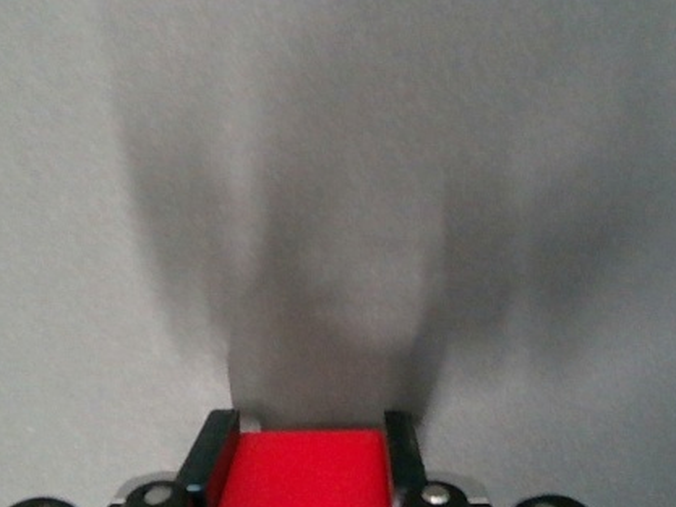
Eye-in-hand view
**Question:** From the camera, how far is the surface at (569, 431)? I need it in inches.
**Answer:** 6.4in

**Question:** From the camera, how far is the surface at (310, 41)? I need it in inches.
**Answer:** 5.4in

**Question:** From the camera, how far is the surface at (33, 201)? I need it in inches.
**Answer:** 6.0in

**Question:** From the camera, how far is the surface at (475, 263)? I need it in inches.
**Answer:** 6.0in

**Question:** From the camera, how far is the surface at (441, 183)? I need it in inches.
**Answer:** 5.8in

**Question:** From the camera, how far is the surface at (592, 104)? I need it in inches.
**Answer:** 5.5in

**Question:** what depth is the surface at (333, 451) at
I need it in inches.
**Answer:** 5.5in

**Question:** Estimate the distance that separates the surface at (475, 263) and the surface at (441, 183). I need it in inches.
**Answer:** 0.8in

